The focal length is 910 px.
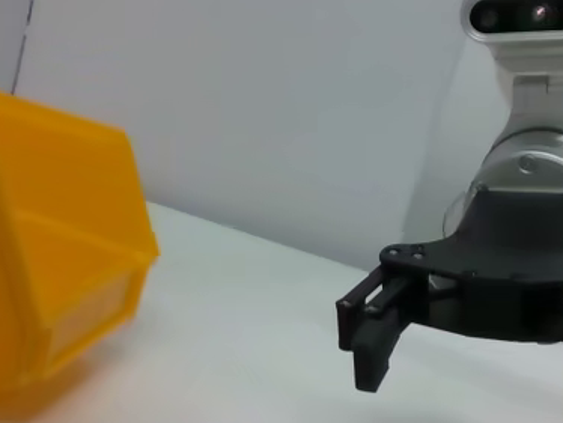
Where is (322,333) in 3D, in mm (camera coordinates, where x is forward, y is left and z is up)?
(634, -28, -84)

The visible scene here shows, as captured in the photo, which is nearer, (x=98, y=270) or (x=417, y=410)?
(x=98, y=270)

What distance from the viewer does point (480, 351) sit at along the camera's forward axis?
27.21 inches

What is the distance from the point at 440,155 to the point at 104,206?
6.626ft

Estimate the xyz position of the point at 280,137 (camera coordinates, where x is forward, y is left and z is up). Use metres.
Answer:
(0.862, 0.001, 0.069)

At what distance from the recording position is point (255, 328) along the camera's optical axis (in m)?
0.607

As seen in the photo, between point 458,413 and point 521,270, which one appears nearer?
point 521,270

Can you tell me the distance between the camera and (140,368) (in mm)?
497

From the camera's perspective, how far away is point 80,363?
0.481m

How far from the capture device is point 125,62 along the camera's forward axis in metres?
0.867

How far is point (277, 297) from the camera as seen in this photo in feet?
2.248

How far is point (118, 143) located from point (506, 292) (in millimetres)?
228

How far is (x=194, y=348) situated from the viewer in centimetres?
54.4

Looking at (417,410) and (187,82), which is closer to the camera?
(417,410)

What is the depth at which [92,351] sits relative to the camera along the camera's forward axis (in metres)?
0.501

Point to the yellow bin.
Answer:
(30, 238)

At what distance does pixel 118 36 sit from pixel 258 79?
14.0cm

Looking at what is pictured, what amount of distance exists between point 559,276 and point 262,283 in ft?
1.251
